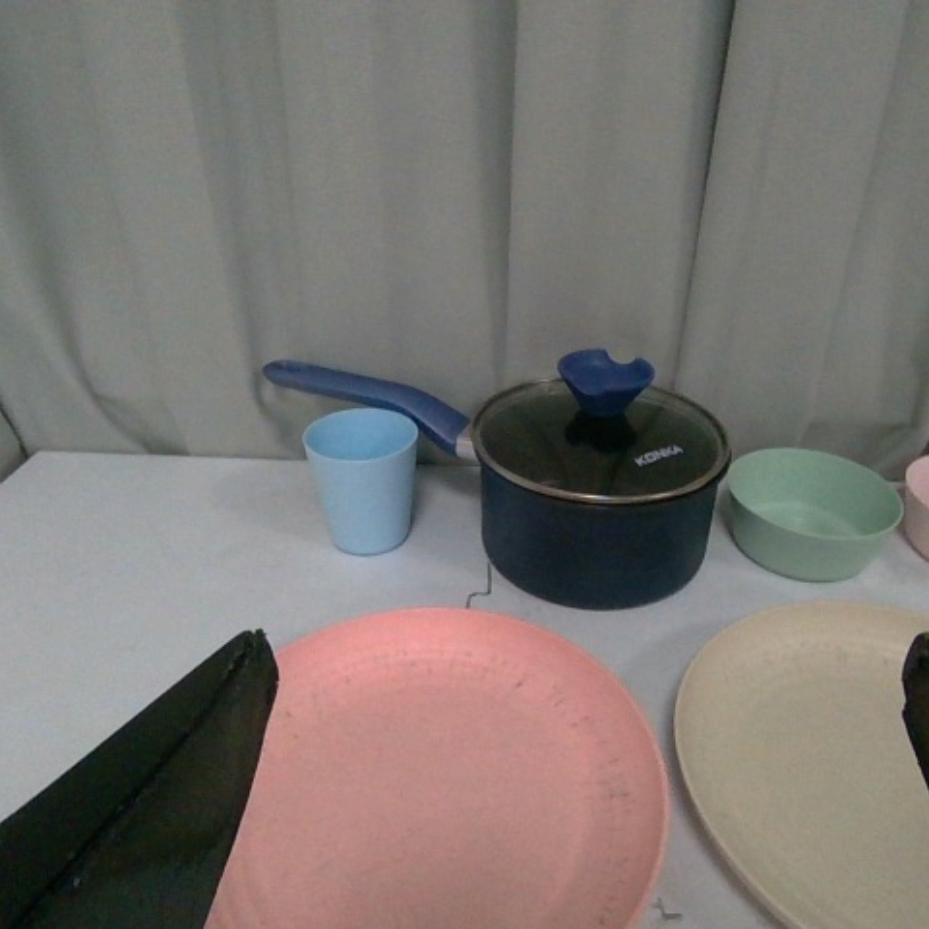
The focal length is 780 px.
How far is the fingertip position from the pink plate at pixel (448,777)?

The Euclidean distance from the gripper fingertips to the pink plate at pixel (448,777) is 0.321 meters.

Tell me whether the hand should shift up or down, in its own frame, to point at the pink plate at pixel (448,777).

For pointing at the pink plate at pixel (448,777), the required vertical shift in the end effector's frame is down.

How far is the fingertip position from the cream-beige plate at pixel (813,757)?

The Euclidean distance from the gripper fingertips to the cream-beige plate at pixel (813,757) is 0.352 meters.

